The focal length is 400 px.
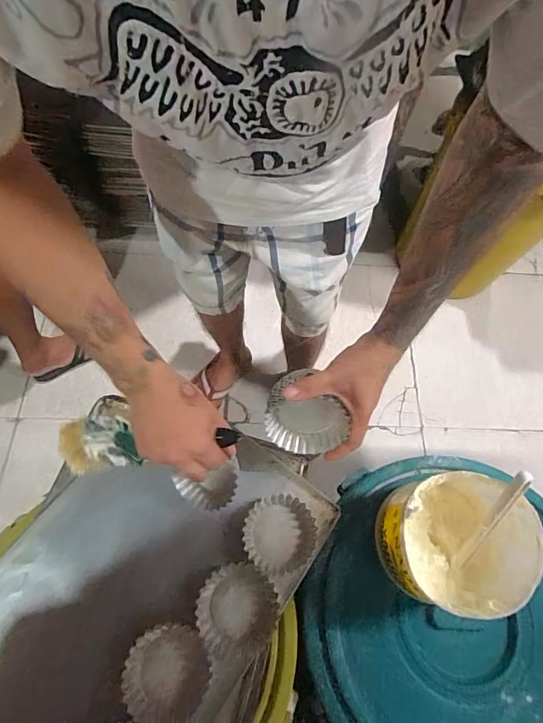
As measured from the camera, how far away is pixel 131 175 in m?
1.11

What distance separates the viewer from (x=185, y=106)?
0.29 m

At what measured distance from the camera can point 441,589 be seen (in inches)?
20.77

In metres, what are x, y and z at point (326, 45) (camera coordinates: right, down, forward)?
(0.033, -0.188, 0.238)

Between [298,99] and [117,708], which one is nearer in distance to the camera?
[298,99]

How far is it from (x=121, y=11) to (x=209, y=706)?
635 millimetres

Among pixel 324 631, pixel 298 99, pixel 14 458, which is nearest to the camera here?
pixel 298 99

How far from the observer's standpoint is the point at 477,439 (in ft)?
4.05

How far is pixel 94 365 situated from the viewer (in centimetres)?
124.2

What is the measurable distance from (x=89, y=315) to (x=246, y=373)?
0.87 meters

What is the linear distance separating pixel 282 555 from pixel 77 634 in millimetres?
265

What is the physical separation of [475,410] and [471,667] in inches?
31.50

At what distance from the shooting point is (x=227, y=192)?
536mm

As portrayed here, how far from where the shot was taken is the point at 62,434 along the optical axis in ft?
1.54

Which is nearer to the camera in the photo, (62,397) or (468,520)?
(468,520)

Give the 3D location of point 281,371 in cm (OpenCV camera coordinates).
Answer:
(3.3, 3.0, 125.7)

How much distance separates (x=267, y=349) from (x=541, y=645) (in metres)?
0.92

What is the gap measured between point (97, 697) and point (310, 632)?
265 millimetres

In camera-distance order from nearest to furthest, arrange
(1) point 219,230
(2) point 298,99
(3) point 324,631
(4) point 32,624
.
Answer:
(2) point 298,99
(4) point 32,624
(3) point 324,631
(1) point 219,230

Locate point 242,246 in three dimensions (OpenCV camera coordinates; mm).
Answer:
(-48, -194, 670)

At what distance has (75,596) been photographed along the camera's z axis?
50.2cm

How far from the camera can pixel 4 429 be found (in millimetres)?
1121

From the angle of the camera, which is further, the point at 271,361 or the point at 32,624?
the point at 271,361
